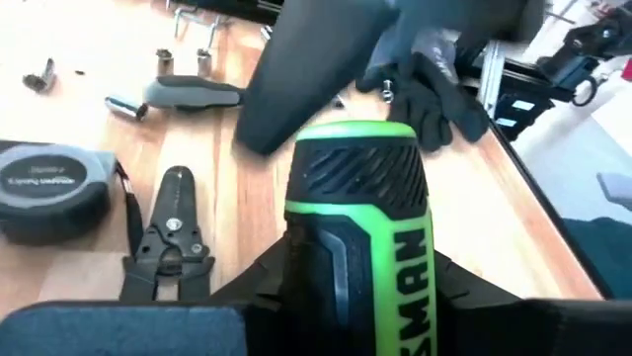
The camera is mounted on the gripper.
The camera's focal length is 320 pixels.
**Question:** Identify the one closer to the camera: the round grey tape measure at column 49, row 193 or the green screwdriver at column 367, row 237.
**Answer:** The green screwdriver, it seems.

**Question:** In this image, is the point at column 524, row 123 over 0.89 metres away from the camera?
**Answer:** No.

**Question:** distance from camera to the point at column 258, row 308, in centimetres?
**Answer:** Maybe 4.0 centimetres.

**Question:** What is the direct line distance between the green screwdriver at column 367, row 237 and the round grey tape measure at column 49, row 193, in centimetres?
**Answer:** Around 19.1 centimetres.

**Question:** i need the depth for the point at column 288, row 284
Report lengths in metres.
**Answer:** Roughly 0.063 metres from the viewpoint.

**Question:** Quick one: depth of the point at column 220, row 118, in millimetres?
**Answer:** Looks like 288 millimetres.

